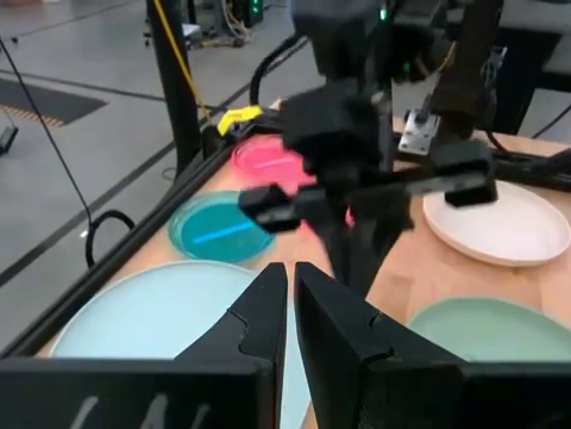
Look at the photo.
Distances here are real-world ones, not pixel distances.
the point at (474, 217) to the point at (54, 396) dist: 24 inches
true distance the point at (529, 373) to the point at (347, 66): 11 inches
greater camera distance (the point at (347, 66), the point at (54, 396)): The point at (347, 66)
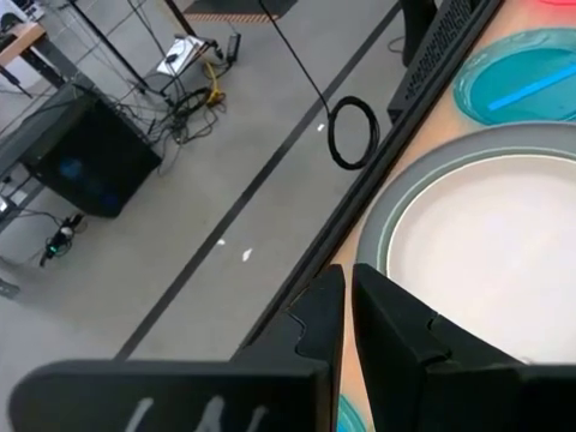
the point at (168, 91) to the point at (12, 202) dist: 46 inches
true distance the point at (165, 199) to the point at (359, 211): 75 inches
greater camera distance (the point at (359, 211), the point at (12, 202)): The point at (12, 202)
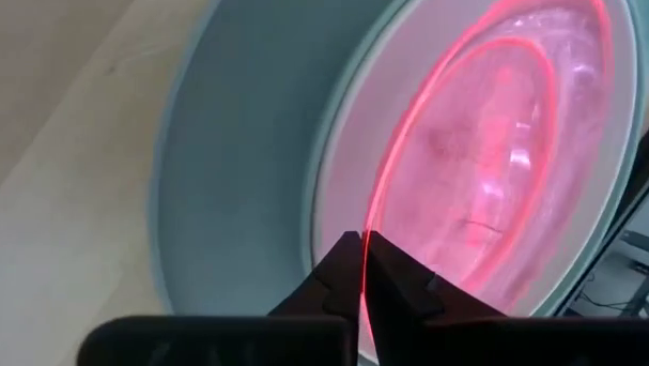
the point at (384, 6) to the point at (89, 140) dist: 5 inches
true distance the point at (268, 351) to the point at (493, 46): 7 inches
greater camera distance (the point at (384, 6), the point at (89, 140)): The point at (384, 6)
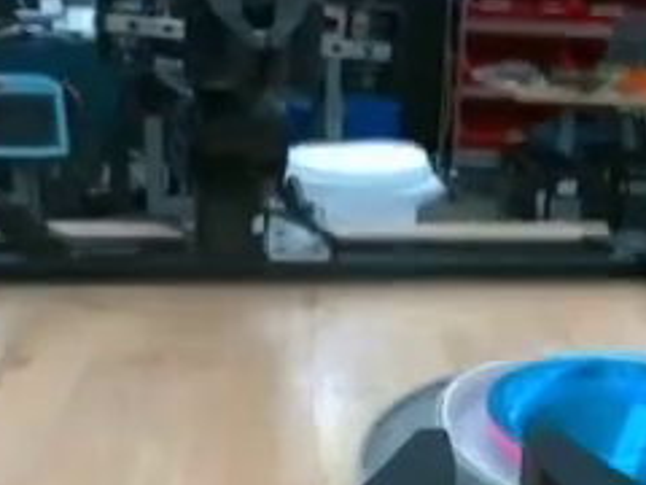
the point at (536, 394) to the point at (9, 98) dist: 89 inches
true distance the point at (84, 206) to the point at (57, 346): 83 inches
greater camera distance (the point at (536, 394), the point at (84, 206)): The point at (84, 206)
